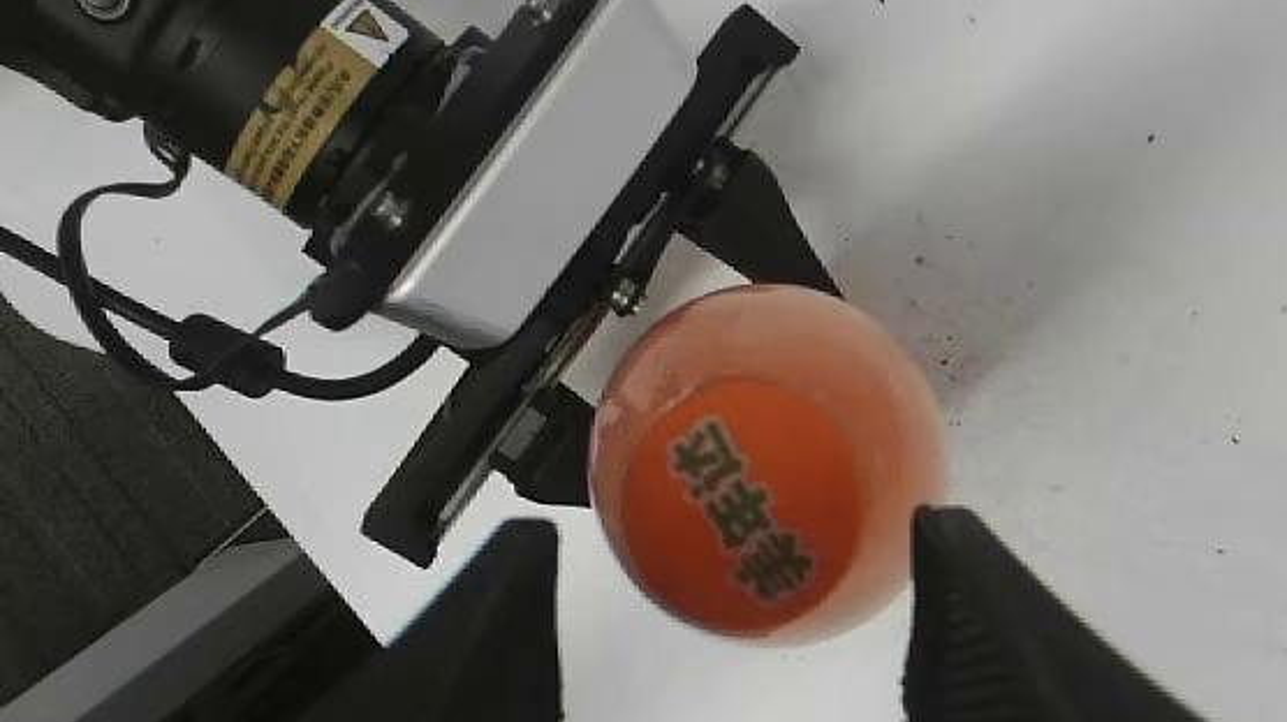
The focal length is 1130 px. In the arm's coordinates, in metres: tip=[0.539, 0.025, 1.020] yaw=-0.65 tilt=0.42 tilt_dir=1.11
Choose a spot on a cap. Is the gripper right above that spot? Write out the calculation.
Cap: pixel (746, 507)
Going straight down, the gripper lands at: (741, 581)
Offset right in the picture ≈ 0.001 m
Offset up in the picture ≈ 0.009 m
Picture right, in the arm's axes = (cos(yaw), sin(yaw)) = (cos(-0.65), sin(-0.65)) = (0.796, -0.605)
Picture up, in the arm's axes = (-sin(yaw), cos(yaw)) = (0.605, 0.796)
Move = offset right · picture right + offset up · picture up = 0.001 · (0.796, -0.605) + 0.009 · (0.605, 0.796) = (0.006, 0.007) m
Goal = tip + move = (0.539, 0.025) + (0.006, 0.007) = (0.545, 0.032) m
Distance to move = √(0.006² + 0.007²) = 0.009 m
Lined up (within 0.02 m)? 0.009 < 0.02, so yes
